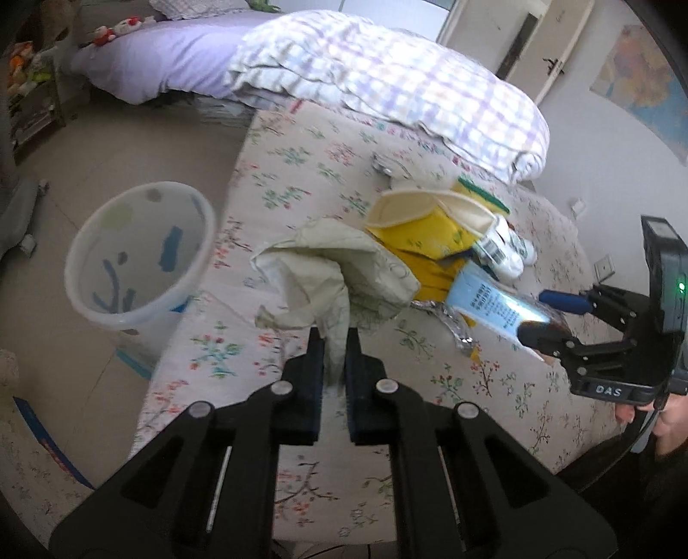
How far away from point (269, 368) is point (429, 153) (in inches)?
17.07

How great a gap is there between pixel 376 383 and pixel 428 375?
161 mm

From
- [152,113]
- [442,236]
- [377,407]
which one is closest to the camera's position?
[377,407]

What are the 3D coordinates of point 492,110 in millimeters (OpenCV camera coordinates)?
(296, -298, 358)

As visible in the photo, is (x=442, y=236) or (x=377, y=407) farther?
(x=442, y=236)

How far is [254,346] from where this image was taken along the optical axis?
187 millimetres

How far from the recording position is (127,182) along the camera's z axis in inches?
23.55

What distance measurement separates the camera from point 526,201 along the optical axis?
47.9cm

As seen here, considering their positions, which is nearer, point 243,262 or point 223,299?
point 223,299

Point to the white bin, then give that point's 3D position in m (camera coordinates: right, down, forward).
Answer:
(137, 254), at (-0.278, -0.023, 0.301)

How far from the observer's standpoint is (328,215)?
27.9 cm

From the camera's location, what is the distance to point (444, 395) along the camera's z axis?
203 mm

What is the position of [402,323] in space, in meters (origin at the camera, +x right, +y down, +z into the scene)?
(0.063, 0.048, 0.233)

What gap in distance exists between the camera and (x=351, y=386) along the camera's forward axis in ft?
0.26

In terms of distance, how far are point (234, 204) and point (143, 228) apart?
0.16 metres

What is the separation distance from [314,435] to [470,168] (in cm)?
53.8

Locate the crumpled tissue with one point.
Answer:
(339,262)

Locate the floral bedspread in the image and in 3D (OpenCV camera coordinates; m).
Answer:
(300, 142), at (-0.046, -0.180, 0.340)

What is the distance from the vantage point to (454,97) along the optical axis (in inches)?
14.40

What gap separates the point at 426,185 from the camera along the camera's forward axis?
367 mm
